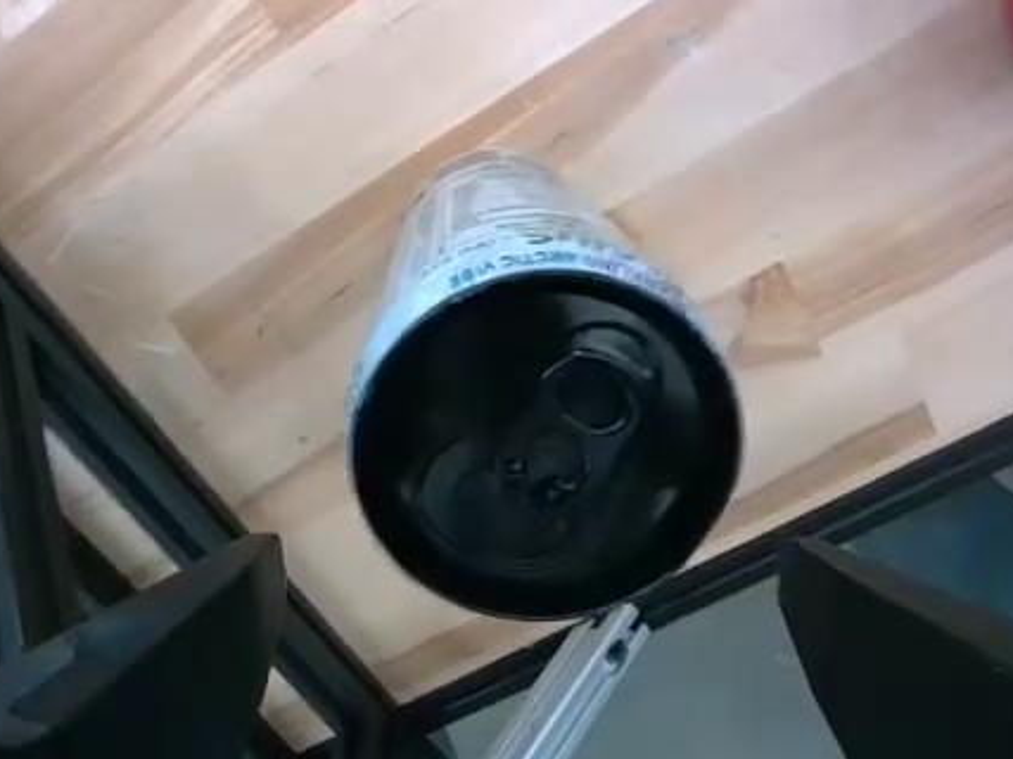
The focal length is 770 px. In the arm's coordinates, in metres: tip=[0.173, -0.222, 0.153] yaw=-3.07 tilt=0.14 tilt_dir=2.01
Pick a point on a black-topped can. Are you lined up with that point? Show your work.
Black-topped can: pixel (544, 390)
Going straight down, the gripper lands at: (535, 567)
Error right in the picture ~ 0.001 m
Error up in the picture ~ 0.026 m
Picture right, in the arm's axes = (cos(yaw), sin(yaw)) = (cos(-3.07), sin(-3.07)) = (-0.997, -0.072)
Picture up, in the arm's axes = (-sin(yaw), cos(yaw)) = (0.072, -0.997)
Move = error right * picture right + error up * picture up = 0.001 * (-0.997, -0.072) + 0.026 * (0.072, -0.997) = (0.001, -0.026) m
Target = tip + move = (0.173, -0.222) + (0.001, -0.026) = (0.174, -0.248) m
Length of the move = sqrt(0.001**2 + (-0.026)**2) = 0.026 m
Lined up (within 0.02 m)? 0.026 >= 0.02, so no
